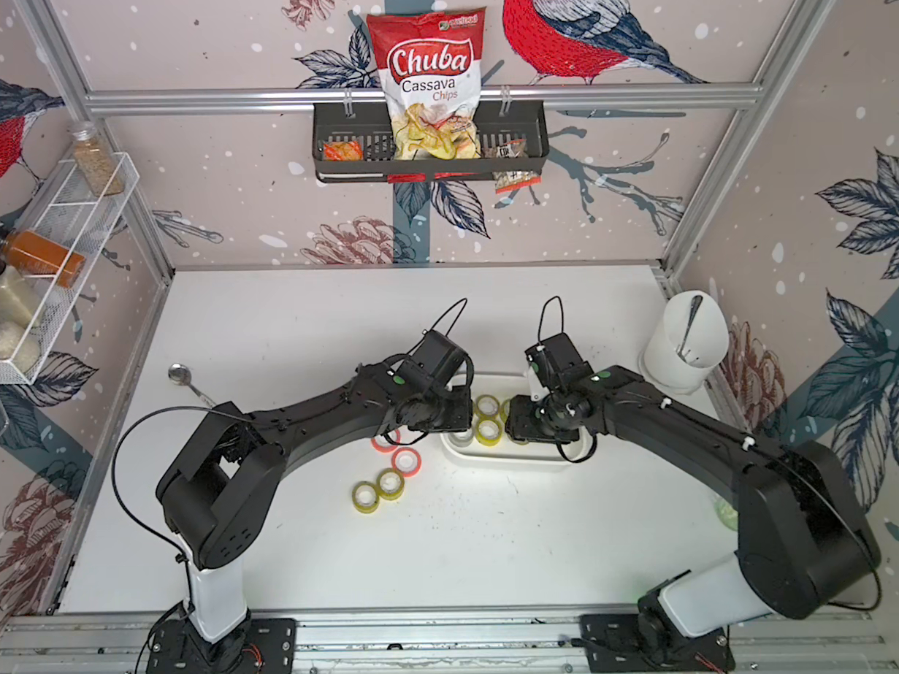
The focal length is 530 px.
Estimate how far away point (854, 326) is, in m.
0.78
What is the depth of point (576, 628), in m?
0.78
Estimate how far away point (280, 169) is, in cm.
108.9
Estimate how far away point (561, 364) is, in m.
0.71
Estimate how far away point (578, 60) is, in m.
0.93
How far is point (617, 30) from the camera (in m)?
0.89
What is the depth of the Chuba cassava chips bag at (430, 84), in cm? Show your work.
Opposite edges: (381, 84), (480, 84)
Physical size ≈ 15.9 cm
Size in the image = 480 - 381 = 99 px
Depth = focal length · physical size / size in the image = 530 · 15.9 / 99 = 85.1 cm
